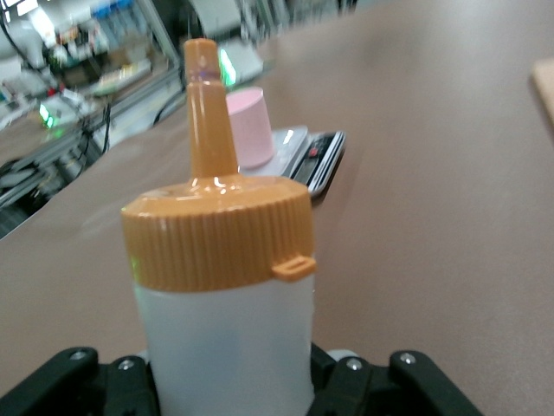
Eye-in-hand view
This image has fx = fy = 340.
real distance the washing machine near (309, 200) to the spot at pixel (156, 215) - No washing machine in this image
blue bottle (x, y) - Not in this picture
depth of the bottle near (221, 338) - 9.2 cm
